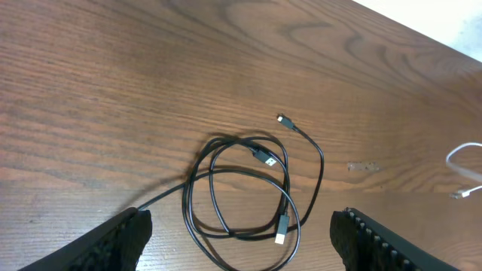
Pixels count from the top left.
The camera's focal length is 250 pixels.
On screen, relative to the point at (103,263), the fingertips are higher.
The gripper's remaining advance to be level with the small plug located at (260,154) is 0.224 meters.
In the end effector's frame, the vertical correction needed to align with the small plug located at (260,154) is 0.102 meters down.
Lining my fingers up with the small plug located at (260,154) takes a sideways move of 0.024 meters right.
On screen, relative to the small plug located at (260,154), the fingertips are lower.
